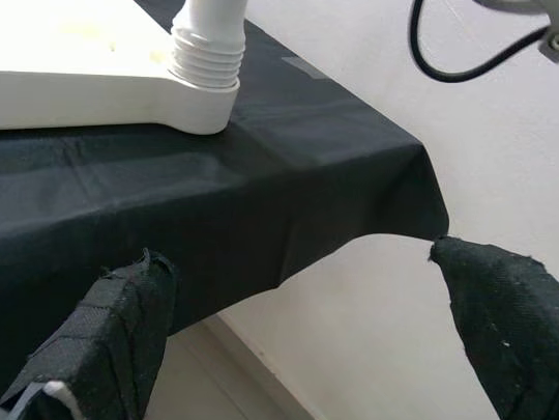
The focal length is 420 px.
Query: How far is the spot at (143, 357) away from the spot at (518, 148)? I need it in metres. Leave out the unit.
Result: 0.513
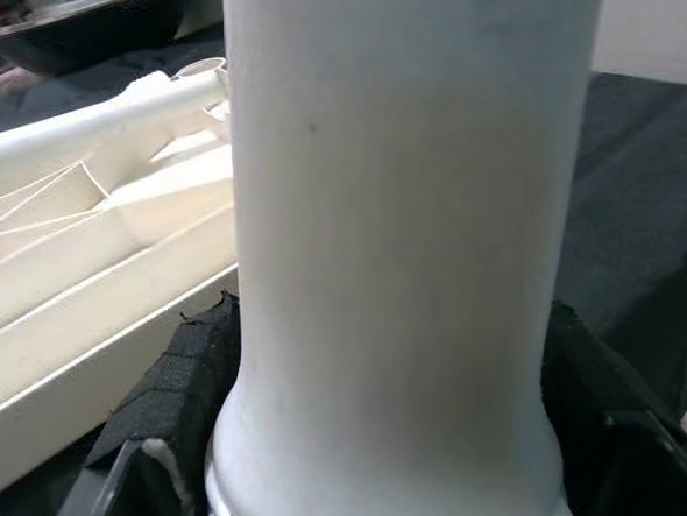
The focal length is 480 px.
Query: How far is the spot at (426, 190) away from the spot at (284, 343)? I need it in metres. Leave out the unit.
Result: 0.025
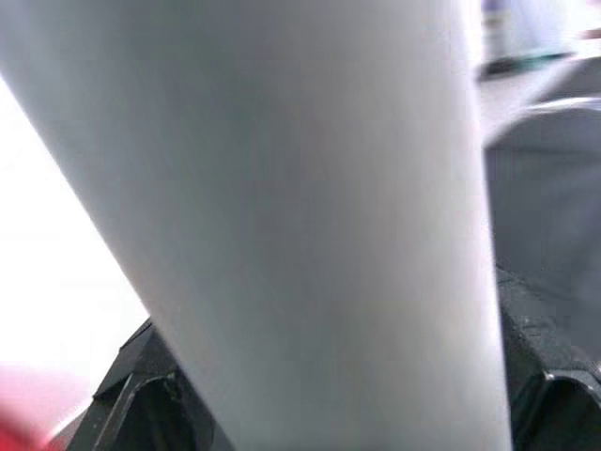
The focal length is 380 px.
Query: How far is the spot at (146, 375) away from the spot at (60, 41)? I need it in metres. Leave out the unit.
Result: 0.049
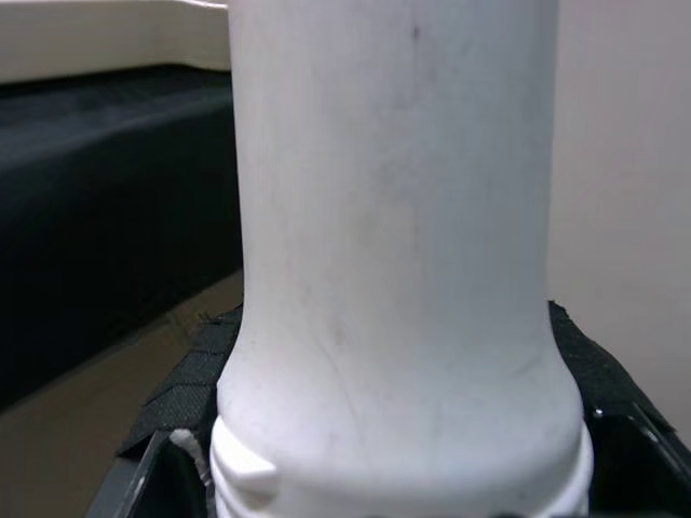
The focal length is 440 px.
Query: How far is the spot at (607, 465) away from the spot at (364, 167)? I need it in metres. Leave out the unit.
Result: 0.055
